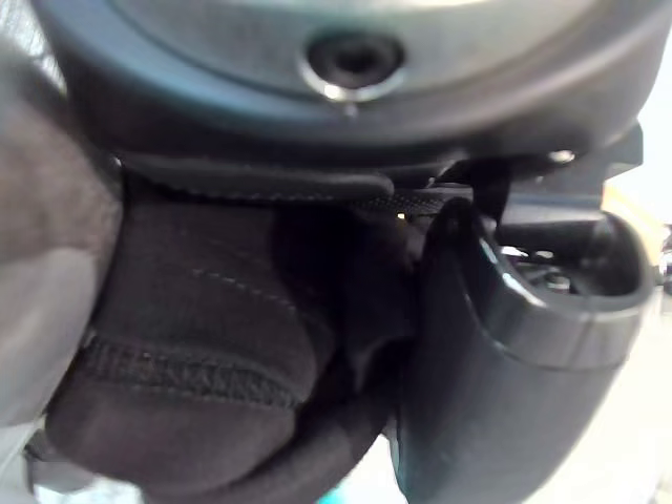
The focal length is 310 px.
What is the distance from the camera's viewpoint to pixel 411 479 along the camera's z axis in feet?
0.26

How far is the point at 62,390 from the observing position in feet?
0.20

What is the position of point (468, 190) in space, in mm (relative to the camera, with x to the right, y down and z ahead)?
(28, -19, 74)

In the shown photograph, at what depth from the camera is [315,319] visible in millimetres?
69

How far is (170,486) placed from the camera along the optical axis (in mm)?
61

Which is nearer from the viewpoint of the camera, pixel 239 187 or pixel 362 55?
pixel 362 55

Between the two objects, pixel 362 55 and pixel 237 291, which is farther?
pixel 237 291

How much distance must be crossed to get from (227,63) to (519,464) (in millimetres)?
90

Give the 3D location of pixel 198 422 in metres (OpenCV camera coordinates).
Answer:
(-0.029, 0.030, 0.061)

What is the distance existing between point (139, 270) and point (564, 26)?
0.267 feet

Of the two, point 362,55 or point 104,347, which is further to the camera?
point 104,347

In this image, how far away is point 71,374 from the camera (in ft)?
0.20

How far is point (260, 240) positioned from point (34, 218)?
3.9 cm

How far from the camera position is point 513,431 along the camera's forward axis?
0.06m

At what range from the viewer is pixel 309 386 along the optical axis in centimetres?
6.4

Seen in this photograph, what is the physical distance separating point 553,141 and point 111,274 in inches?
3.41

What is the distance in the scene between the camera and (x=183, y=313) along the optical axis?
0.06 m

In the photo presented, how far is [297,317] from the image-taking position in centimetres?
6.7

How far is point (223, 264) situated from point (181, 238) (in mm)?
11

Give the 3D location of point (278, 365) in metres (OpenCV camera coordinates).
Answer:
(-0.014, 0.019, 0.062)

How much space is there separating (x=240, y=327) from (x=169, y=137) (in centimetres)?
3.6
